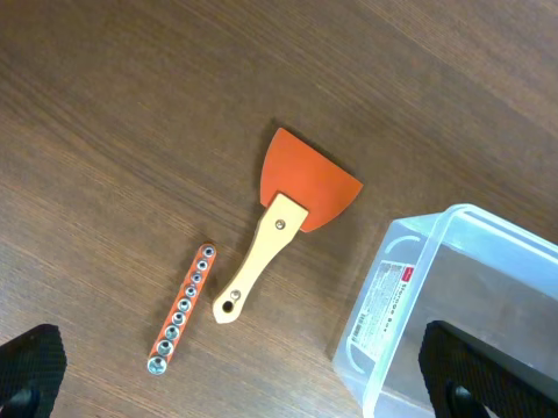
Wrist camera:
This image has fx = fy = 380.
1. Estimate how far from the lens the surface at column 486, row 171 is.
It's 42.3 cm away.
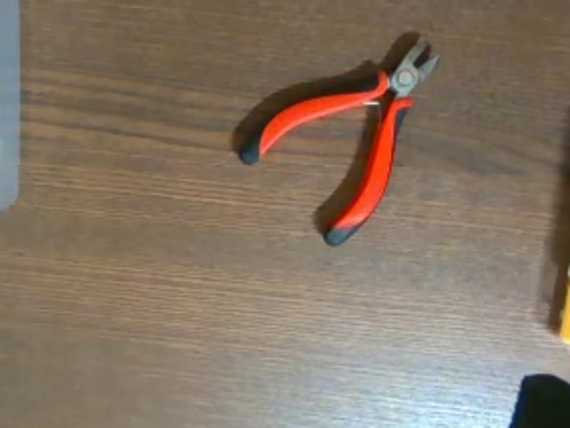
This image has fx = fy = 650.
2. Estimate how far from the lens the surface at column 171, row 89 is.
It's 32.8 cm away.
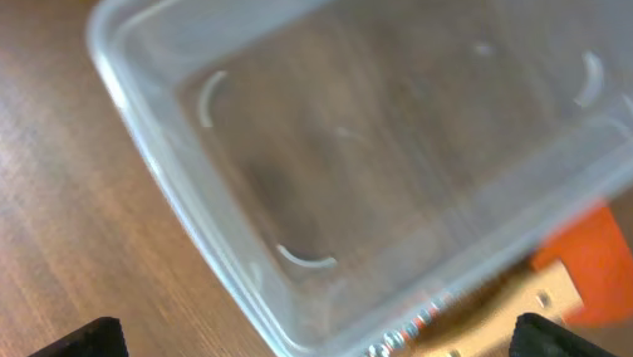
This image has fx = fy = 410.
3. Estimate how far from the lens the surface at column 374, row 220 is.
It's 28.2 cm away.
